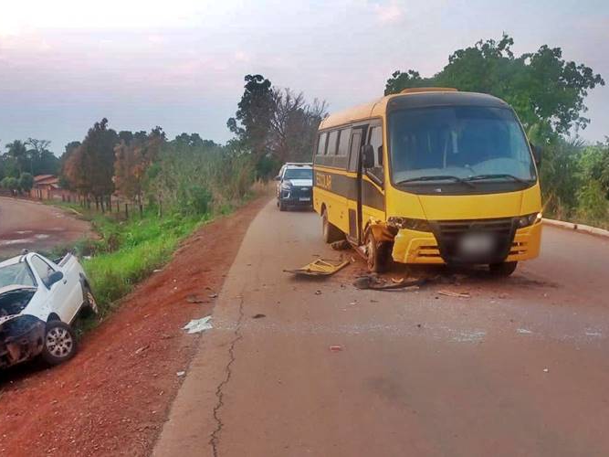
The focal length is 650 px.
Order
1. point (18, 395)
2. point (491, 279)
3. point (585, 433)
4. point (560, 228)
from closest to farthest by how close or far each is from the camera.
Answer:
point (585, 433) < point (18, 395) < point (491, 279) < point (560, 228)

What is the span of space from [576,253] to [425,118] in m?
5.15

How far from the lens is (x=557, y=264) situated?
1139 cm

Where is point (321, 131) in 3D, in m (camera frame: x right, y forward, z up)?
(0.40, 15.05, 2.25)

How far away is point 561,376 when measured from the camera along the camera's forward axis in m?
5.69

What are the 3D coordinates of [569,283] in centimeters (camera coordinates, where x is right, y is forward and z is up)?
(392, 967, -82)

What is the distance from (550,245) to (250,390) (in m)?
10.1

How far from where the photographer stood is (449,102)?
9793mm

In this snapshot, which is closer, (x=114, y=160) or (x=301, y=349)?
(x=301, y=349)

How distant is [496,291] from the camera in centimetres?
910

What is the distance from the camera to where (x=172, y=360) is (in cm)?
657

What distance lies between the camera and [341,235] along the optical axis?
46.2ft

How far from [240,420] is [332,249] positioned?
29.5 ft

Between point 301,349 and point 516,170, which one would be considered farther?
point 516,170

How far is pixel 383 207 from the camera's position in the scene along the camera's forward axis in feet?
30.8

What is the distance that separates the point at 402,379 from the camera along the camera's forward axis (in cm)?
568

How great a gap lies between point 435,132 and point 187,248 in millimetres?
9723

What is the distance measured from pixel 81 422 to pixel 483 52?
32331 millimetres

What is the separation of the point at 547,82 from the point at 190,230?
19.8 meters

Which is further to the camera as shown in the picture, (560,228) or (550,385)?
(560,228)

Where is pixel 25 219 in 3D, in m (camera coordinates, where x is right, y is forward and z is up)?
(-24.77, 57.27, 0.77)

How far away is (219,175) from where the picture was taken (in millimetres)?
32264

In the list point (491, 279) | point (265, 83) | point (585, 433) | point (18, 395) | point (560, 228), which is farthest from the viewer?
point (265, 83)
